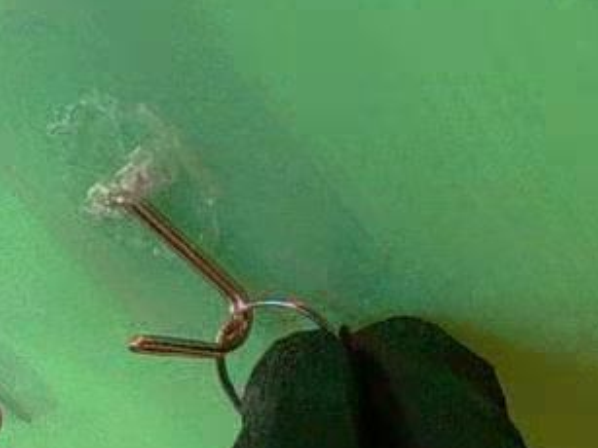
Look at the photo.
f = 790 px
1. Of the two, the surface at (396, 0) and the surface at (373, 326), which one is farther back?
the surface at (373, 326)
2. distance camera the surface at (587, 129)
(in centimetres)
~7 cm
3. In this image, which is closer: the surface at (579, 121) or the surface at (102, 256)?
the surface at (579, 121)
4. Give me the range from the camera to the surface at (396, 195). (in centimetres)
~9 cm
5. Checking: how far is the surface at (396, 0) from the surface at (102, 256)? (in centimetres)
~6 cm
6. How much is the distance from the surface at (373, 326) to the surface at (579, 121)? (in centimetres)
~4 cm
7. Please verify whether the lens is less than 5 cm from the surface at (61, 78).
no
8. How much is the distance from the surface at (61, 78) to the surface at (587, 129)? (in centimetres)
~6 cm
